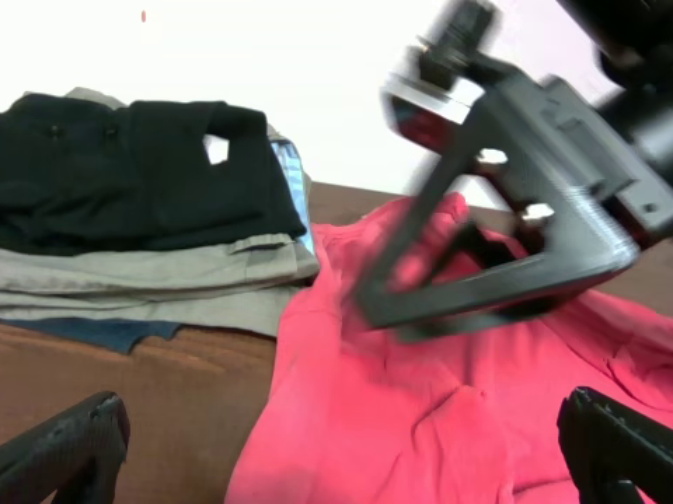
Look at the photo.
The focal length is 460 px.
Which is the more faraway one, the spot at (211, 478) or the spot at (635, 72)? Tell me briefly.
My answer is the spot at (211, 478).
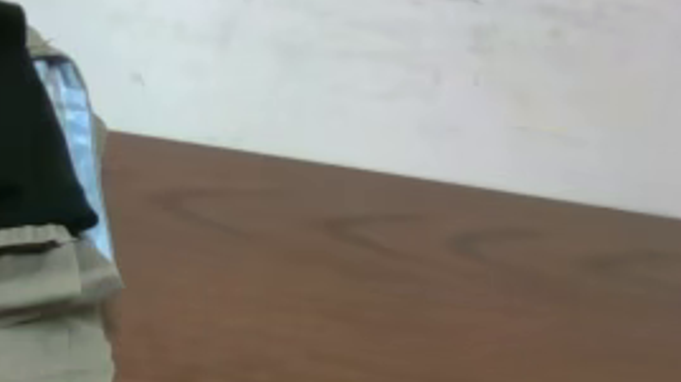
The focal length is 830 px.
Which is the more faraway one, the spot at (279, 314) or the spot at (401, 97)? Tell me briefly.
My answer is the spot at (401, 97).
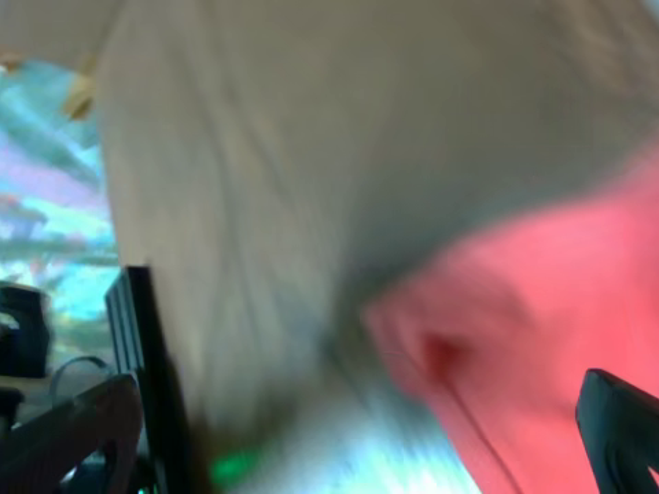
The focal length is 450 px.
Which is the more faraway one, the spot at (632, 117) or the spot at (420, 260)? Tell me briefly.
My answer is the spot at (420, 260).
